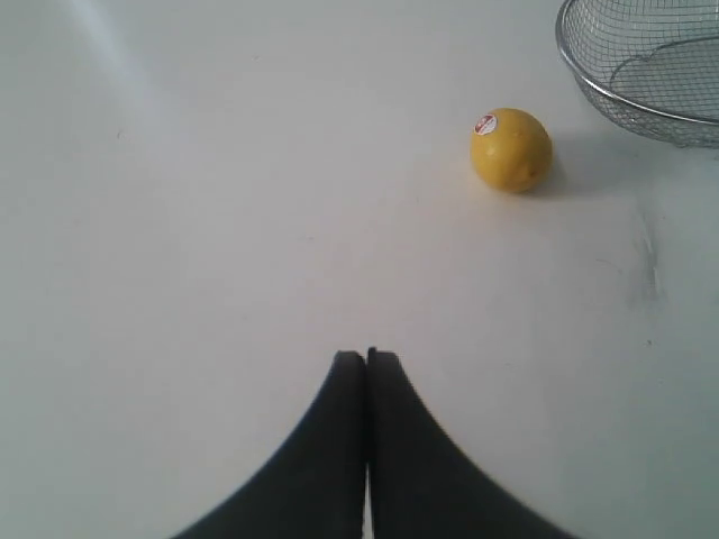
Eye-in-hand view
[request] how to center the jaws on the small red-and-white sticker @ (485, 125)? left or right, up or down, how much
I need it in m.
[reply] right 0.090, then up 0.012
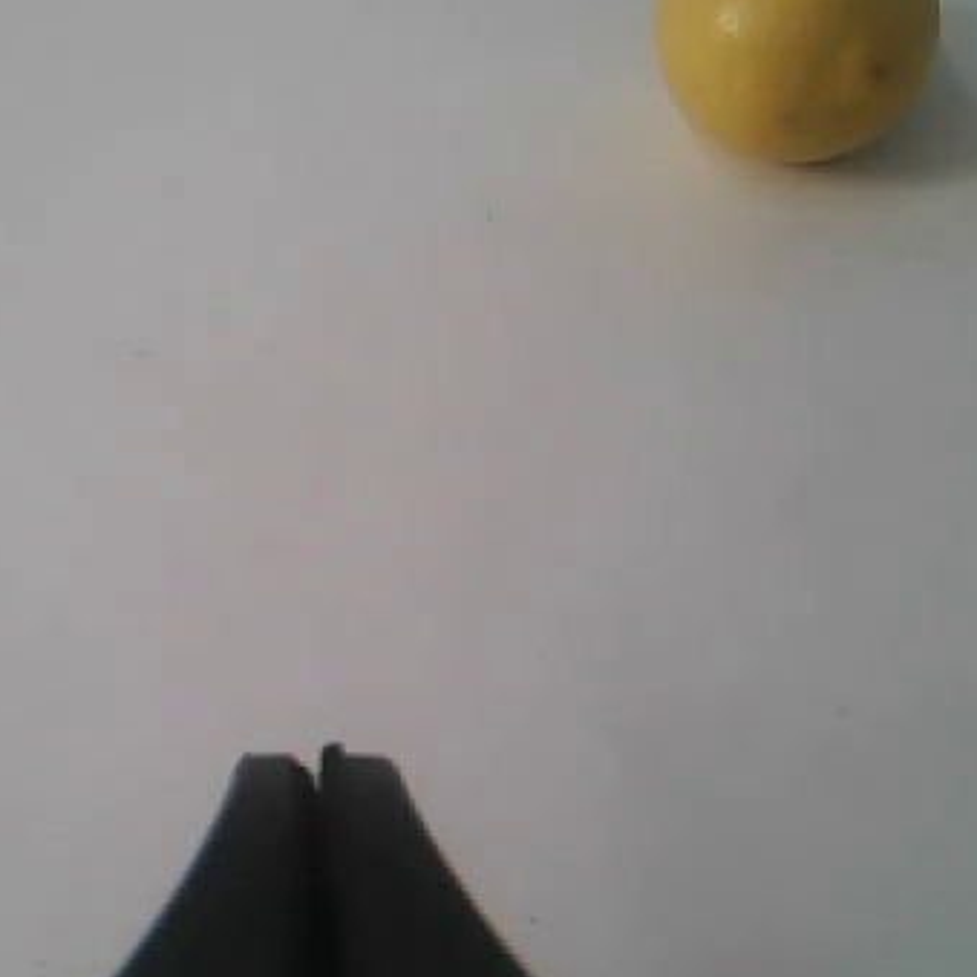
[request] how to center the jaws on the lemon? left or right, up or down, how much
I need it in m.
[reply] right 0.099, then up 0.057
